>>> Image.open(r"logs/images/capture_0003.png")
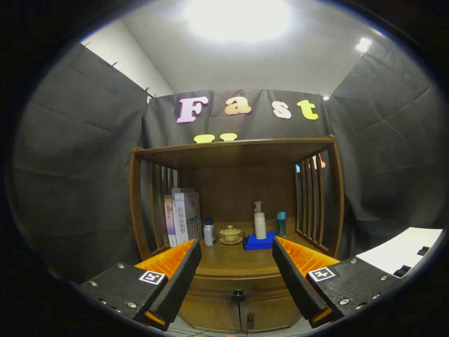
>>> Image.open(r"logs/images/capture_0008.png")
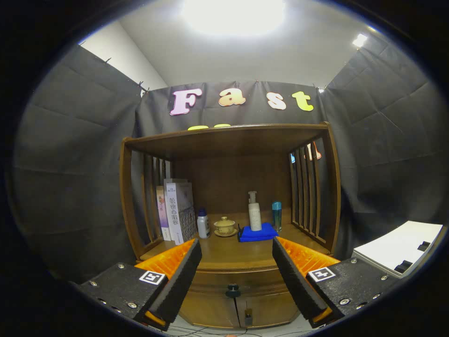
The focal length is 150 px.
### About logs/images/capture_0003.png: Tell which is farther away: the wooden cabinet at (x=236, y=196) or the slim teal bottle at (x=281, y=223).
wooden cabinet

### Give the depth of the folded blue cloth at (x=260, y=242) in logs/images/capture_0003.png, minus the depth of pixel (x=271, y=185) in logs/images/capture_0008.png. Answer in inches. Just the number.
-5.8

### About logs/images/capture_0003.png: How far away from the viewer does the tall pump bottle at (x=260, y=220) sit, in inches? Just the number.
21.5

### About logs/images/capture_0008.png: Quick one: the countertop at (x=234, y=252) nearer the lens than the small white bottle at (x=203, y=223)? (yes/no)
yes

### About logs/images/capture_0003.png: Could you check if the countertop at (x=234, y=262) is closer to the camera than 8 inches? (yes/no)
no

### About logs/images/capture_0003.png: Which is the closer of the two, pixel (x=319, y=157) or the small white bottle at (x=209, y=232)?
pixel (x=319, y=157)

